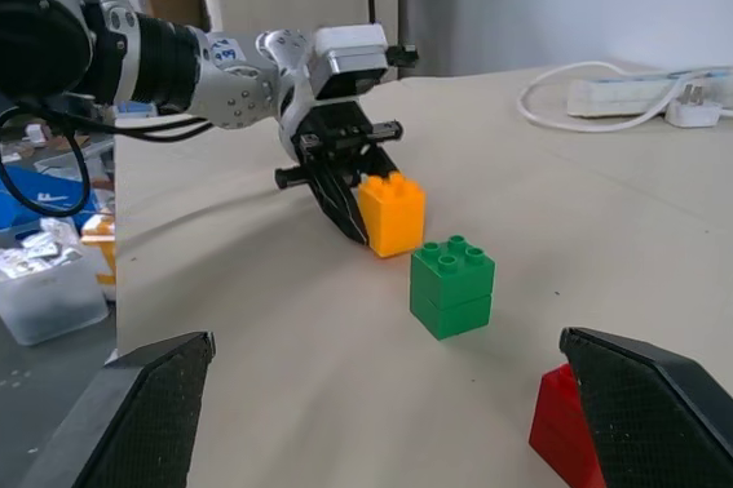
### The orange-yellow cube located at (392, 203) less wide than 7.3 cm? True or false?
True

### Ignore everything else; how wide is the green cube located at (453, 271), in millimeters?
About 43 mm across.

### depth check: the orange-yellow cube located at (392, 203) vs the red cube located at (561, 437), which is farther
It would be the orange-yellow cube.

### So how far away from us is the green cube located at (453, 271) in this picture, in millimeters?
Somewhere near 248 mm.

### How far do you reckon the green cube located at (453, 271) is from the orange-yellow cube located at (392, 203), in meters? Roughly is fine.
0.08 m

